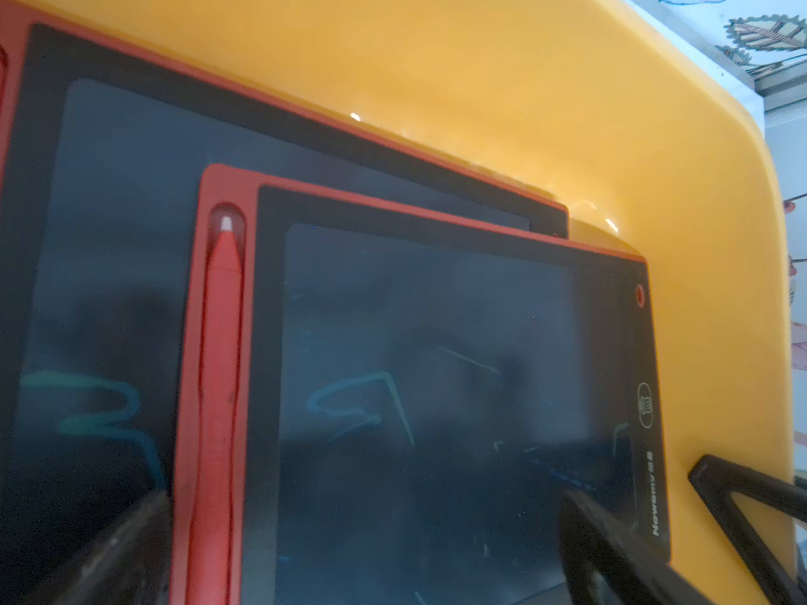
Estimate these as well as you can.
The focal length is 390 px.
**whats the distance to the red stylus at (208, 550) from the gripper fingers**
1.6 inches

